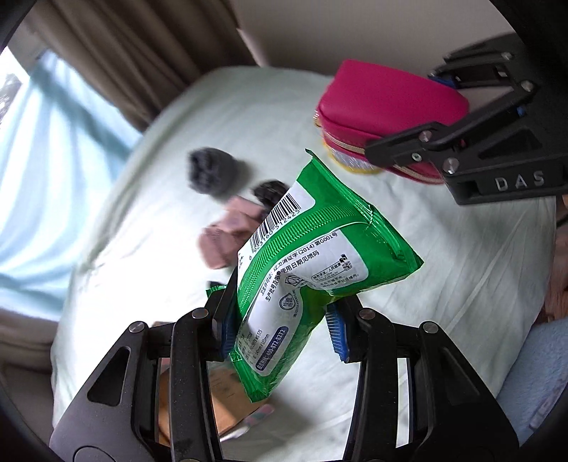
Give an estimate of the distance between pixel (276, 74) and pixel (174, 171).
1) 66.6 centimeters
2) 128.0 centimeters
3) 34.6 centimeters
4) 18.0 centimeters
3
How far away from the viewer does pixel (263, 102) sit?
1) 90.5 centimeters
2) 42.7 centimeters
2
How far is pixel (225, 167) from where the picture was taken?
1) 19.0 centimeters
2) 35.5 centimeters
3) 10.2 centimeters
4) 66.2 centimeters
2
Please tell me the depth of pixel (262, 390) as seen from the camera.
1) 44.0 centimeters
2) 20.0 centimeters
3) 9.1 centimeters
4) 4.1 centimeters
3
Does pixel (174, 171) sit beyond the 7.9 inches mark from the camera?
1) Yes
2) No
1
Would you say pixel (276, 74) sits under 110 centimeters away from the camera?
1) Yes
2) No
1
